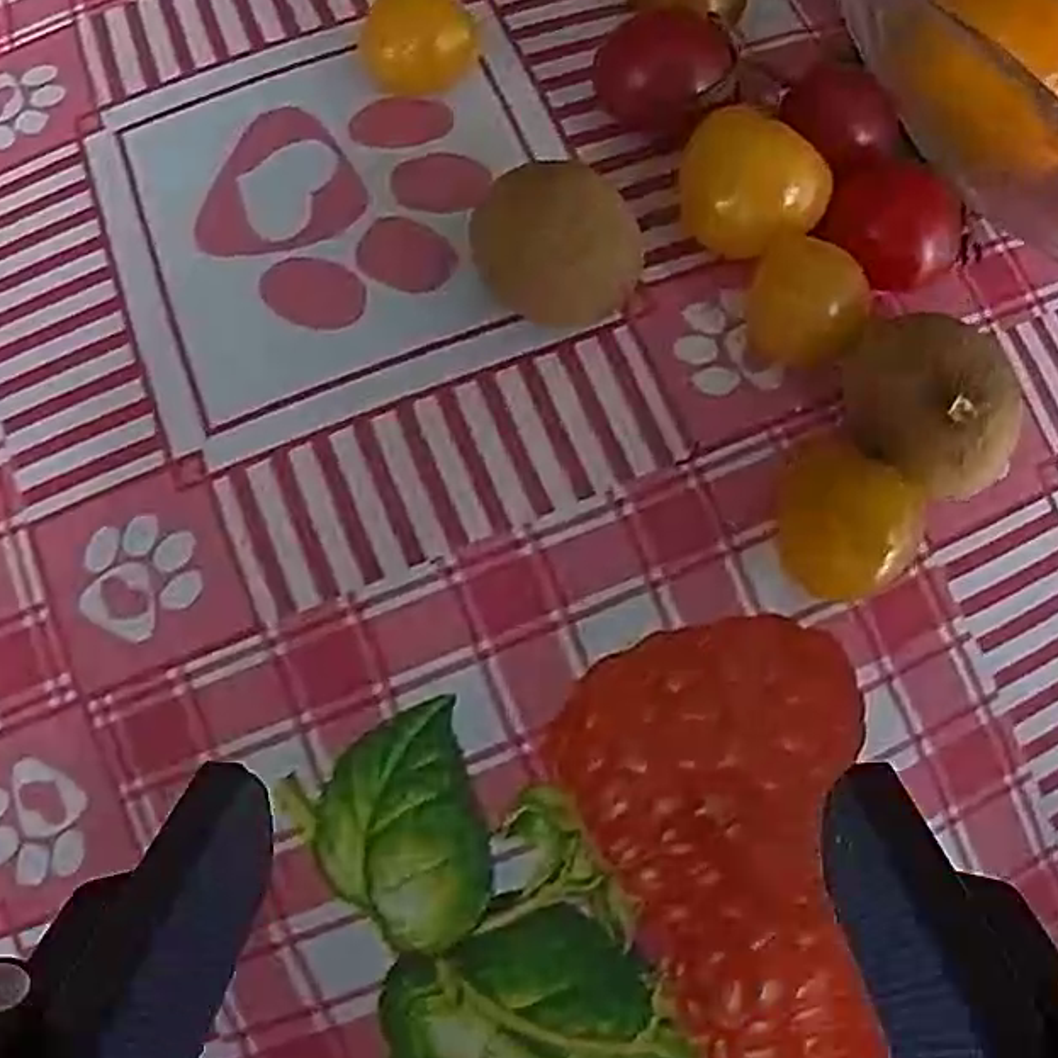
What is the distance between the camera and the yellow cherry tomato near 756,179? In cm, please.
Roughly 14.8 centimeters from the viewpoint.

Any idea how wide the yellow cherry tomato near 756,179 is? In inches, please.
That'd be about 0.9 inches.

